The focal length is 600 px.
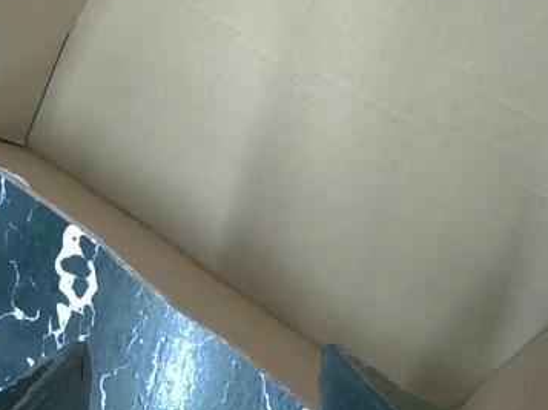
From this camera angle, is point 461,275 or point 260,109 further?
point 260,109

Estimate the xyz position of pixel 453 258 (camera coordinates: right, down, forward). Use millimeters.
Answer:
(71, 22, 247)

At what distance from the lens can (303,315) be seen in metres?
0.260

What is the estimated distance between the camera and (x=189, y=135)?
276mm

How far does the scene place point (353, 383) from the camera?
0.112 metres

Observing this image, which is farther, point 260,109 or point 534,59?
point 260,109

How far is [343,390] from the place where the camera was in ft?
0.394

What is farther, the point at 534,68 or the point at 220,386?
the point at 220,386

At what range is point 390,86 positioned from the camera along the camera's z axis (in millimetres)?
256

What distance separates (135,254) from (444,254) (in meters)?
0.126

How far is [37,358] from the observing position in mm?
293

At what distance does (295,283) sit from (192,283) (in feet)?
0.146

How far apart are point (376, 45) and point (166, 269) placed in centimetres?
12.6

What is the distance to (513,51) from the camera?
0.808 ft

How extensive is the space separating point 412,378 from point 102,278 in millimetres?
150

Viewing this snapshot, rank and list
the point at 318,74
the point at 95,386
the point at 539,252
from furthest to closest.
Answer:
1. the point at 95,386
2. the point at 318,74
3. the point at 539,252

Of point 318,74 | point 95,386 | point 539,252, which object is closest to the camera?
point 539,252

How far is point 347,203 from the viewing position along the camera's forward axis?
0.846ft

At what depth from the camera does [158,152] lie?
280 mm

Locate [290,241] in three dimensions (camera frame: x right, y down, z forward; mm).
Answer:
(7, 16, 263)

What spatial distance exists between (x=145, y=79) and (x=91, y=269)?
0.094 metres

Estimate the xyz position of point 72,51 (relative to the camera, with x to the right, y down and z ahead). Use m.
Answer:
(-0.098, -0.074, 0.293)

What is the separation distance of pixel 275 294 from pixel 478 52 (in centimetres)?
12.5
